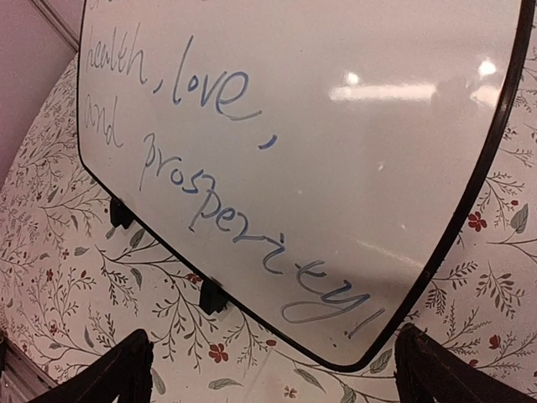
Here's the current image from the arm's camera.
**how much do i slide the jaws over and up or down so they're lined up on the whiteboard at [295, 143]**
0.01 meters right, then 0.05 meters up

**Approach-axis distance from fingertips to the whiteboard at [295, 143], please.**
around 0.07 meters

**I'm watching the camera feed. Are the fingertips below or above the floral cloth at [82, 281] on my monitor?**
below

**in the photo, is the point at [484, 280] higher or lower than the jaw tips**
higher

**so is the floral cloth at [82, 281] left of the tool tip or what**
yes

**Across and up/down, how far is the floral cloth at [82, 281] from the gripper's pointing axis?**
0.23 meters left, then 0.12 meters down

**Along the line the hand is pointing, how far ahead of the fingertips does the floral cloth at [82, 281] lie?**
around 0.16 meters

